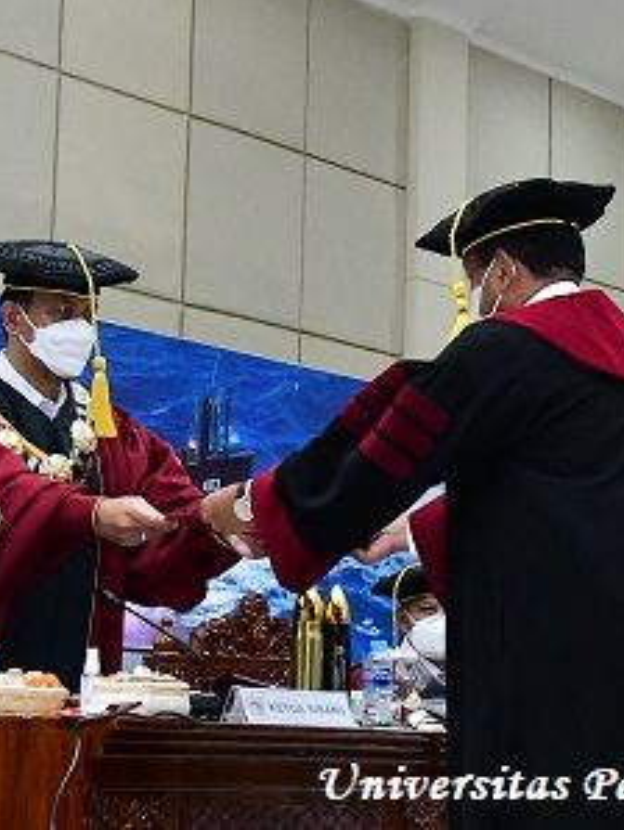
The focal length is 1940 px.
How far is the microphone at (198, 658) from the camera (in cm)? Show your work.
Edges: (99, 590), (267, 686)
True span across the view ~ 39.3 cm
Span in the image = sqrt((267 - 99)**2 + (686 - 590)**2) = 193 px
Distance from the camera = focal length * true span / span in the image = 1940 * 39.3 / 193 = 395.0 cm
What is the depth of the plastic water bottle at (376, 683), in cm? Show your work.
Edges: (379, 640), (379, 726)
True span across the view ~ 17.3 cm
Span in the image = 726 - 640 = 86 px
Distance from the camera = focal length * true span / span in the image = 1940 * 17.3 / 86 = 390.3 cm
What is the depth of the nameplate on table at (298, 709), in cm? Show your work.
Edges: (228, 704), (353, 711)
True span across the view ~ 22.1 cm
Span in the image = sqrt((353 - 228)**2 + (711 - 704)**2) = 125 px
Distance from the camera = focal length * true span / span in the image = 1940 * 22.1 / 125 = 343.0 cm
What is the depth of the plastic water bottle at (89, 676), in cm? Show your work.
Edges: (89, 647), (91, 713)
True span across the view ~ 10.9 cm
Span in the image = sqrt((91 - 89)**2 + (713 - 647)**2) = 66 px
Distance from the camera = focal length * true span / span in the image = 1940 * 10.9 / 66 = 320.4 cm
